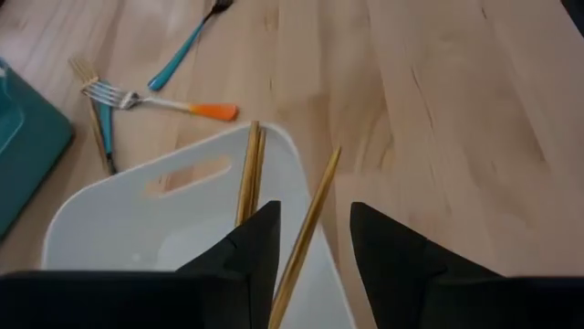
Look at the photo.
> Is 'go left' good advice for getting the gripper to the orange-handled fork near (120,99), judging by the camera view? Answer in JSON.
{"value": "yes"}
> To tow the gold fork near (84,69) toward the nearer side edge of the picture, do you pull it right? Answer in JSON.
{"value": "no"}
